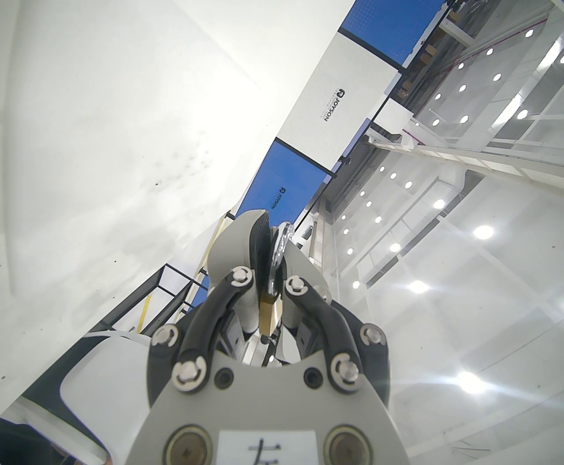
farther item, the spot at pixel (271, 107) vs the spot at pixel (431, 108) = the spot at pixel (431, 108)
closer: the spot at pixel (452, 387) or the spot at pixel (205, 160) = the spot at pixel (205, 160)
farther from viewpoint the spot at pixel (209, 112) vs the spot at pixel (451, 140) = the spot at pixel (451, 140)
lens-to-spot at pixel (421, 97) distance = 894 cm
